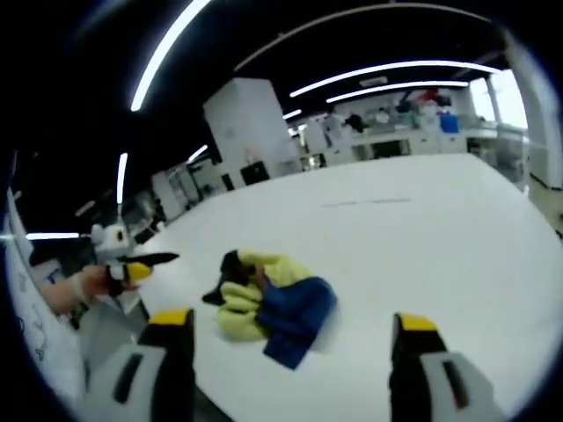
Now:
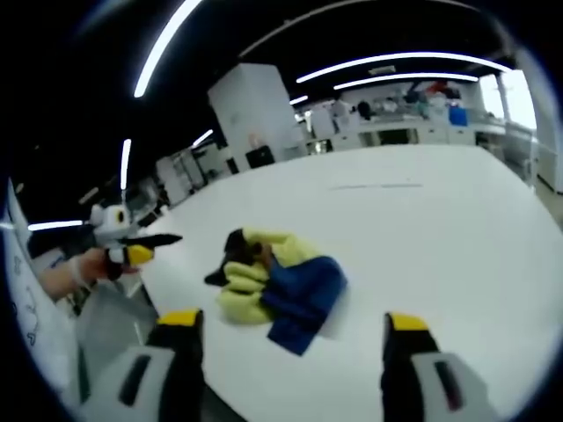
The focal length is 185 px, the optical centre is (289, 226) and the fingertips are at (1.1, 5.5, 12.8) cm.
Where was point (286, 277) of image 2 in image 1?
[278, 297]
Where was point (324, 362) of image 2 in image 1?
[316, 375]
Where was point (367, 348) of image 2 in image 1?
[357, 361]
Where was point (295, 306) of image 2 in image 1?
[287, 324]
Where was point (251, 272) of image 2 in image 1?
[246, 292]
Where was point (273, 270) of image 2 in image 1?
[266, 290]
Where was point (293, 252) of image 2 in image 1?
[285, 273]
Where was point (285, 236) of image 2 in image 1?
[278, 256]
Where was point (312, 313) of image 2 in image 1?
[304, 330]
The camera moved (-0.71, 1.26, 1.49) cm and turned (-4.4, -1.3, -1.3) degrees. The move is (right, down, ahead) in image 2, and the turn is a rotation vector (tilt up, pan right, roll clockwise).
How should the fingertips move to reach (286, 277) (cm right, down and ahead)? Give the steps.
In image 1: (278, 297)
Lens distortion: small
With the camera's turn undone = (278, 297) rotated by (4.4, 1.3, 1.3) degrees = (281, 281)
Disparity in x = 281 − 286 = -5 px, too small to triangulate
Depth by eye ≈ 23.4 cm
Right of the camera ≈ -0.5 cm
Down from the camera ≈ 6.7 cm
Offset = (right, down, depth) − fingertips = (-0.5, 6.7, 23.4) − (1.1, 5.5, 12.8) = (-1.6, 1.2, 10.6) cm
Between the fingers? no
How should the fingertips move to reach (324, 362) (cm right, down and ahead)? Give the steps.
In image 1: (316, 375)
Lens distortion: too large to triangulate
Depth by eye ≈ 15.9 cm
Right of the camera ≈ 3.8 cm
Down from the camera ≈ 14.9 cm
Offset = (right, down, depth) − fingertips = (3.8, 14.9, 15.9) − (1.1, 5.5, 12.8) = (2.7, 9.4, 3.1) cm
Between the fingers? no
